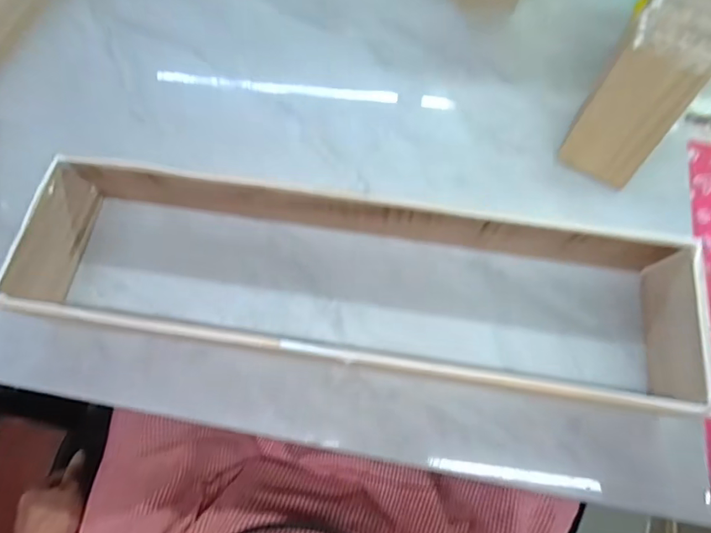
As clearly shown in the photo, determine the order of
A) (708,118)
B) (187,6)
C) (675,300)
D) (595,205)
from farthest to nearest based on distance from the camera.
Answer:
1. (187,6)
2. (708,118)
3. (595,205)
4. (675,300)

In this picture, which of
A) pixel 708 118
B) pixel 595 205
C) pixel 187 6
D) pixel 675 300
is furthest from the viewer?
pixel 187 6

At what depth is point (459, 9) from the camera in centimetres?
51.7

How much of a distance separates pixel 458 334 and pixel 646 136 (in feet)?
0.86

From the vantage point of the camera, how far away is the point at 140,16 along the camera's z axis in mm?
541

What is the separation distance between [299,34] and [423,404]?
1.453 ft

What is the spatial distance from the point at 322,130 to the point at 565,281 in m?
0.30

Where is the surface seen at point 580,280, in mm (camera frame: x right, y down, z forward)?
(215, 13, 416)

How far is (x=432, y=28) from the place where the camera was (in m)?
0.52

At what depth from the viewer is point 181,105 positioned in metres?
0.48

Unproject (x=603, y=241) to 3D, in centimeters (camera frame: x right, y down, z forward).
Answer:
(21.1, -2.2, 36.9)

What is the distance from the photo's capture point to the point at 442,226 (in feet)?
1.28

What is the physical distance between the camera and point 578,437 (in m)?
0.38

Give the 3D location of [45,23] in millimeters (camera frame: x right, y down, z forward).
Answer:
(-372, -293, 536)

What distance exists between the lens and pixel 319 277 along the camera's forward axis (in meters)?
0.43

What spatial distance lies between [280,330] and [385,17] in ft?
1.29

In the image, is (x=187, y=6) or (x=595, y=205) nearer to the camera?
(x=595, y=205)

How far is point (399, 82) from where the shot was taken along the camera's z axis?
499 millimetres

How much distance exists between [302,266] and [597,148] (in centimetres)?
31.7

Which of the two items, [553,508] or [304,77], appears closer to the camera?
[553,508]

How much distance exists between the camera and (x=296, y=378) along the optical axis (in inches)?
15.95

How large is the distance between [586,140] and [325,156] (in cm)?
26.8

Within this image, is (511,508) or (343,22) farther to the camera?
(343,22)
